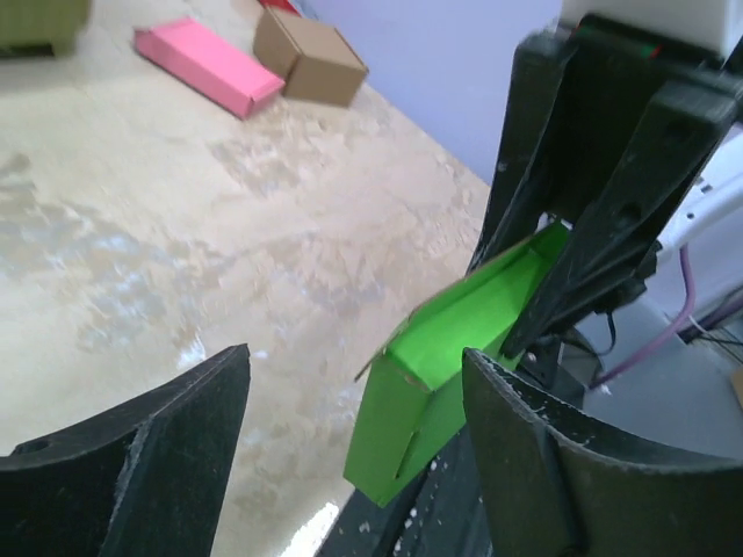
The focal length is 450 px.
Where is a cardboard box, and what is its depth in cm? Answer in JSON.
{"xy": [300, 49], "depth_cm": 53.8}
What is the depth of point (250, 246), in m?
0.386
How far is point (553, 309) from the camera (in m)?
0.192
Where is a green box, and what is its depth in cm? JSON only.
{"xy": [21, 34], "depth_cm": 36.1}
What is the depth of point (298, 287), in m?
0.386
